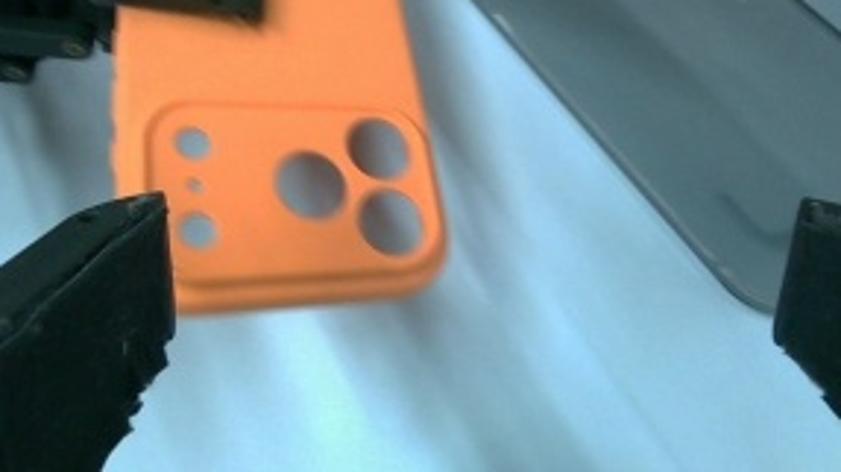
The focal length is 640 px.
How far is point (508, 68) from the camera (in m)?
0.220
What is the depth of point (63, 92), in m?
0.239
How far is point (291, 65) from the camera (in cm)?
15.8
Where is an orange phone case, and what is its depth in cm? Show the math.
Pixel: (271, 115)
Endpoints: (119, 68), (408, 45)
Apparent span = √((408 - 119)² + (68 - 45)²) = 290 px
True span ≈ 7.1 cm
Depth = focal length × true span / apparent span = 640 × 7.1 / 290 = 15.7 cm
